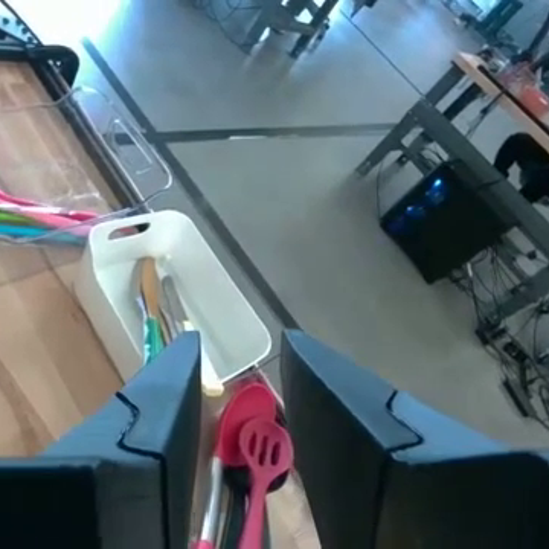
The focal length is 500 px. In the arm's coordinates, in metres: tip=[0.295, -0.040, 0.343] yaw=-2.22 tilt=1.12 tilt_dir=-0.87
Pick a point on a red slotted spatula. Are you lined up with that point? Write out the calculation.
Red slotted spatula: pixel (255, 443)
Spot straight below the gripper: below the picture
Offset right in the picture: about 0.187 m
Offset up in the picture: about 0.128 m
Picture right, in the arm's axes = (cos(yaw), sin(yaw)) = (cos(-2.22), sin(-2.22)) = (-0.605, -0.797)
Picture up, in the arm's axes = (-sin(yaw), cos(yaw)) = (0.797, -0.605)
Move = offset right * picture right + offset up * picture up = 0.187 * (-0.605, -0.797) + 0.128 * (0.797, -0.605) = (-0.011, -0.226) m
New position = tip + move = (0.295, -0.040) + (-0.011, -0.226) = (0.284, -0.266) m
Distance to move = sqrt((-0.011)^2 + (-0.226)^2) = 0.226 m
Lined up (within 0.02 m)? 0.226 >= 0.02, so no
